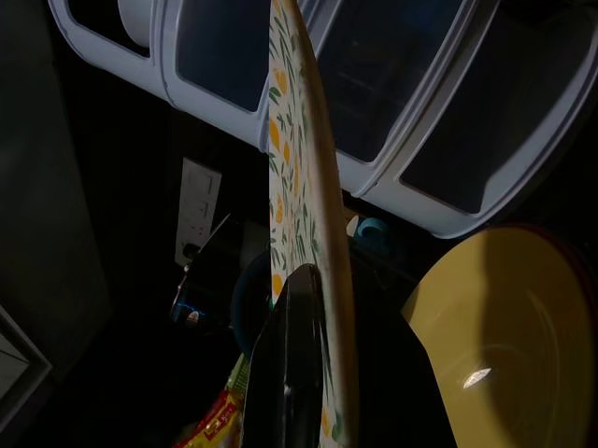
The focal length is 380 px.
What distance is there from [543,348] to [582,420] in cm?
4.2

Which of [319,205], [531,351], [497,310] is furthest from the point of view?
[497,310]

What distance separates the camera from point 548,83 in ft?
0.94

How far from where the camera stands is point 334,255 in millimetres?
72

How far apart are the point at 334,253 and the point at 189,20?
11.44 inches

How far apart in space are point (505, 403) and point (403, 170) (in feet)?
0.58

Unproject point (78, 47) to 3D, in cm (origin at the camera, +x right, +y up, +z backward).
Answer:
(-20.0, 15.6, -33.9)

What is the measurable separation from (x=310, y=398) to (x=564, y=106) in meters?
0.30

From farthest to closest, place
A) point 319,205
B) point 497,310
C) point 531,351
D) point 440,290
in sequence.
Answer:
point 440,290 → point 497,310 → point 531,351 → point 319,205

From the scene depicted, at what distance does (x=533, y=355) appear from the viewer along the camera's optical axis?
7.49 inches

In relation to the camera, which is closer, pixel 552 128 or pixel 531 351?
pixel 531 351

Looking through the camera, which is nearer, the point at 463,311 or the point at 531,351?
the point at 531,351

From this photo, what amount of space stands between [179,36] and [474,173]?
0.878ft

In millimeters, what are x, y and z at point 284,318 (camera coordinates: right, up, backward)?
(-3, -20, -77)

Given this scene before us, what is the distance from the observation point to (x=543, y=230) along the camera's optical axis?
0.20m

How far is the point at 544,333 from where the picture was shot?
18.6 centimetres

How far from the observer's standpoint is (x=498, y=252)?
0.24 m

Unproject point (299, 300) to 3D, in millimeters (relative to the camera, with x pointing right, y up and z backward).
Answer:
(0, -17, -78)

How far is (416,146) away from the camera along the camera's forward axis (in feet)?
0.97

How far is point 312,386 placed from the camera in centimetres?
6.3

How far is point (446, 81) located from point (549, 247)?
14.3 cm

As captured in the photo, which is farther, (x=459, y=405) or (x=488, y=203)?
(x=488, y=203)

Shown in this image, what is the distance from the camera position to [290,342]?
0.07m
